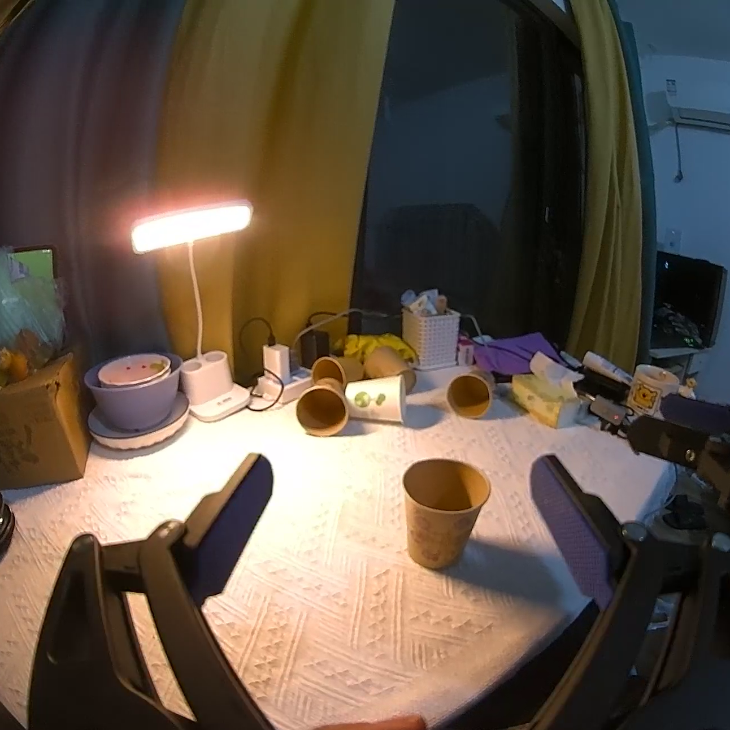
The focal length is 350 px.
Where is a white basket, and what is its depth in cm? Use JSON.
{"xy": [430, 335], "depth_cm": 70.1}
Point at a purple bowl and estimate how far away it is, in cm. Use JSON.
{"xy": [135, 406], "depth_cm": 35.9}
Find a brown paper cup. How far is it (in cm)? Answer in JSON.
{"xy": [446, 493], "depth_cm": 30.0}
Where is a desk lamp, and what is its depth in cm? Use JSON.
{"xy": [214, 396], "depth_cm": 50.5}
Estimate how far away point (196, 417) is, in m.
0.47
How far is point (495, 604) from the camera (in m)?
0.23
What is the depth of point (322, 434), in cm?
46.6
